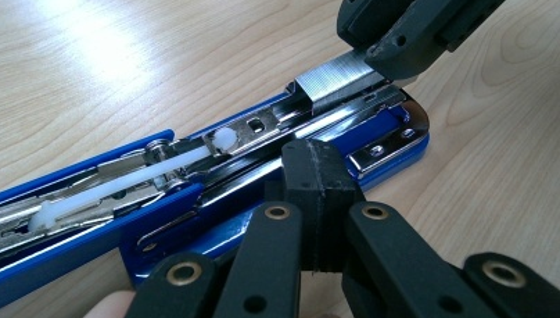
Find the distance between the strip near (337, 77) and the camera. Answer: approx. 10.8 cm
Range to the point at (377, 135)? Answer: approx. 12.3 cm
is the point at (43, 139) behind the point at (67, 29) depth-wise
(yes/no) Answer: no
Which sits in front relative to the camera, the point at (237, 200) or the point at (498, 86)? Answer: the point at (237, 200)
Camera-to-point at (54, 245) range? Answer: approx. 7.4 cm
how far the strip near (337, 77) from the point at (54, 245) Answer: approx. 9.8 cm
